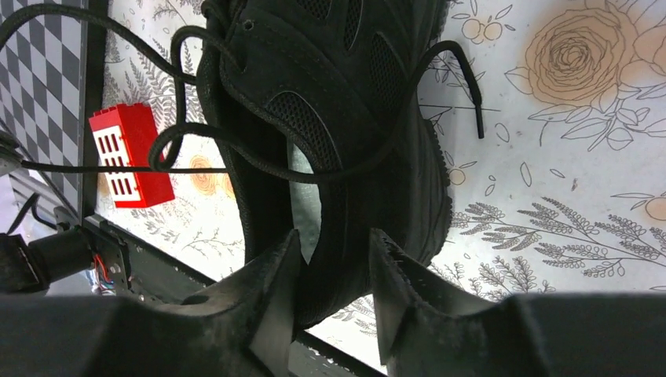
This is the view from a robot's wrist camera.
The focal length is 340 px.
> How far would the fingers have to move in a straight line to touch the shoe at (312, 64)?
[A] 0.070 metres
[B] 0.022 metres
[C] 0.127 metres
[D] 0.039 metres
A
